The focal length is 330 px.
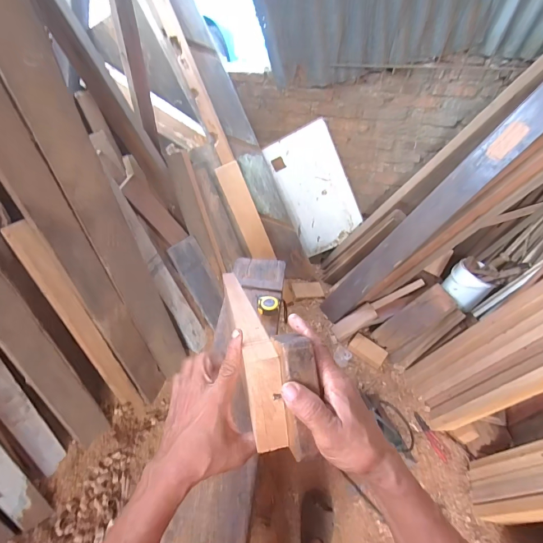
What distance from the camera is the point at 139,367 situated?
3.984 ft

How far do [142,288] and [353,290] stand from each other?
0.96m

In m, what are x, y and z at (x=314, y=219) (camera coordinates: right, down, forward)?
(0.235, -0.285, 1.810)

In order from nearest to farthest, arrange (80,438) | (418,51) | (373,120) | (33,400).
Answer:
(33,400), (80,438), (418,51), (373,120)

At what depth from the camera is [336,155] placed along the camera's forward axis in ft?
5.27

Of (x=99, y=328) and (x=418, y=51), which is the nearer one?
(x=99, y=328)

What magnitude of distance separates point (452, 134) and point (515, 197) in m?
0.45

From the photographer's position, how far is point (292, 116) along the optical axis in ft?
5.05

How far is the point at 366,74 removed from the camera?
1375 millimetres

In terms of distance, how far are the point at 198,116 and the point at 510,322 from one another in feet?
4.74

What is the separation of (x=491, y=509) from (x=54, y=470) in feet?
4.83

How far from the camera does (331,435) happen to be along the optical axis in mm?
312

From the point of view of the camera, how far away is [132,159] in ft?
4.21

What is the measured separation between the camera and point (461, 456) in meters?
1.33

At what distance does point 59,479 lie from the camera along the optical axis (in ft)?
3.31

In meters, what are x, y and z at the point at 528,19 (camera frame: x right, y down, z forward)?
(0.884, -0.866, 1.134)

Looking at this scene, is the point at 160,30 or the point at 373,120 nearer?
the point at 160,30

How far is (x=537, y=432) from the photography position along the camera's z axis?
4.158 ft

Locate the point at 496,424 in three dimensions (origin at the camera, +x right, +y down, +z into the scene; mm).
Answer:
(903, 613, 1324)

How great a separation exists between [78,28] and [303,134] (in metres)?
0.93

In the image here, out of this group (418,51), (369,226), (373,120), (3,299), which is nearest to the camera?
(3,299)

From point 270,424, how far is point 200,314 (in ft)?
3.76
